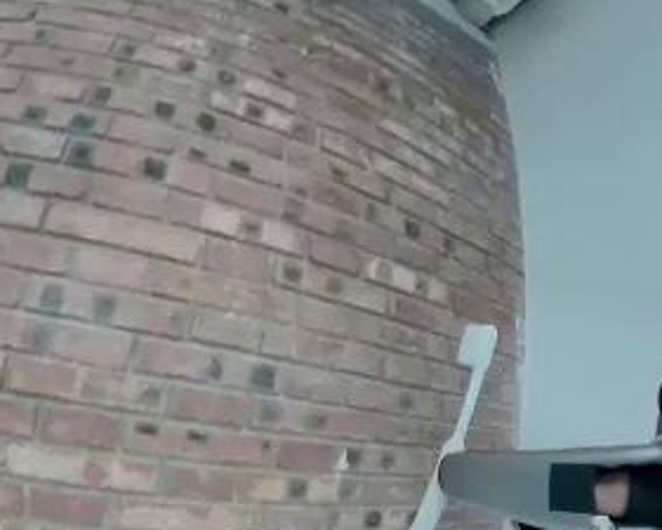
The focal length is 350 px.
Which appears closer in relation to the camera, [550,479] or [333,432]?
[550,479]

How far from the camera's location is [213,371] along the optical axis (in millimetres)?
483

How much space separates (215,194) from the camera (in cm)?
57.1

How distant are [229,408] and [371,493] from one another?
12.31 inches

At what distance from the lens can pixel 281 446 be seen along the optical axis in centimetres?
50.0

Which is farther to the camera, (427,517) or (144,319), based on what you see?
(144,319)

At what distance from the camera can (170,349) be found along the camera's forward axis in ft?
1.51

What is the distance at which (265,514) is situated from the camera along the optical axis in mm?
451

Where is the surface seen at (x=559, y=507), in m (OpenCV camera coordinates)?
(0.092, 0.084, 0.107)

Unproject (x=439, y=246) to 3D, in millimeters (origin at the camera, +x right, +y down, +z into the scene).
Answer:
(237, -46, 808)

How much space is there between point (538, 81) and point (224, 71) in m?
1.03

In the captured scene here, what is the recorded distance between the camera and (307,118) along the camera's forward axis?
0.72 m

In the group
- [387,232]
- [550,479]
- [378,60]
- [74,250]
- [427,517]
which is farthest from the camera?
[378,60]

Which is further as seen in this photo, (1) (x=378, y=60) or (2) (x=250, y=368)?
(1) (x=378, y=60)

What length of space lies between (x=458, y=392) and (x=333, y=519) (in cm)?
38.0

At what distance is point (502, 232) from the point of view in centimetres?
96.6

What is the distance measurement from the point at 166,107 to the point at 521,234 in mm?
940

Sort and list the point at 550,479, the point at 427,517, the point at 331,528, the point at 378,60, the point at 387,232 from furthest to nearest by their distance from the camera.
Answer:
the point at 378,60
the point at 387,232
the point at 331,528
the point at 427,517
the point at 550,479

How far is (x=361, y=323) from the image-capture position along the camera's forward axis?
2.107 ft

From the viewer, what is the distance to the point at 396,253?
0.73 metres

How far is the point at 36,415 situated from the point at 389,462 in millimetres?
595

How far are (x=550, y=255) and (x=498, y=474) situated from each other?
970 mm

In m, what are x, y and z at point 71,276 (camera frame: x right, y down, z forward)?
(-0.355, -0.002, 0.421)
